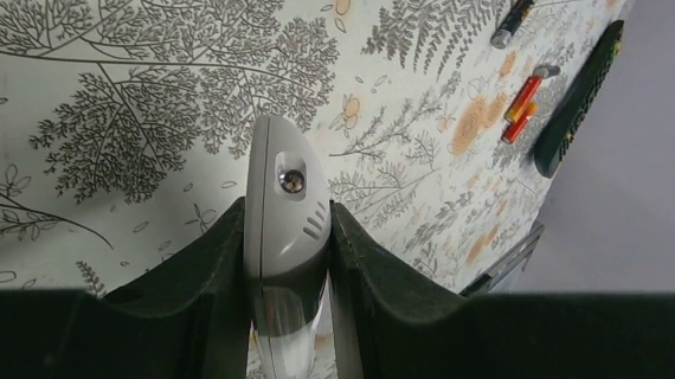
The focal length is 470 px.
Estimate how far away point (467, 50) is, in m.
0.284
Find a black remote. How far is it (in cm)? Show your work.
Pixel: (554, 141)
Edge pixels: (538, 170), (617, 20)
Apparent span = sqrt((617 - 538)^2 + (170 - 20)^2) = 170 px
Real span: about 18.7 cm
Depth = focal length * real span / apparent span = 470 * 18.7 / 170 = 51.7 cm
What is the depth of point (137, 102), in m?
0.140
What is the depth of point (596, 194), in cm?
66.6
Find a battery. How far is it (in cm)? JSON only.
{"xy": [516, 14], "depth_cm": 30.1}
